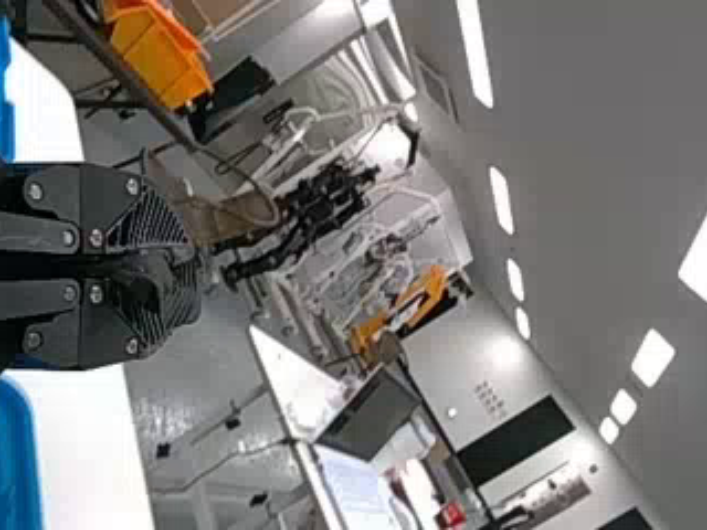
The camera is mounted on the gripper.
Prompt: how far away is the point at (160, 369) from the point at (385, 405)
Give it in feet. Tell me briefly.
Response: Straight line: 4.4 feet.

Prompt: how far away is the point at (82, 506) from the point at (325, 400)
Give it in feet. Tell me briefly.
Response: Straight line: 3.4 feet.

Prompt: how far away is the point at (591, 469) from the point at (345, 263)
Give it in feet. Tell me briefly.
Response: Straight line: 19.4 feet.

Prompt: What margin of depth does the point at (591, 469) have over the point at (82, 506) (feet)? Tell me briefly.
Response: 25.0 feet behind.

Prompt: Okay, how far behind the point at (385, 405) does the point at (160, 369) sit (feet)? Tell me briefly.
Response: About 3.1 feet.

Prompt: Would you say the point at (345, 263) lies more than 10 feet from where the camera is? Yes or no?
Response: Yes.

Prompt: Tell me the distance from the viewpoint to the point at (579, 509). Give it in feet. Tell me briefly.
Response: Around 26.0 feet.

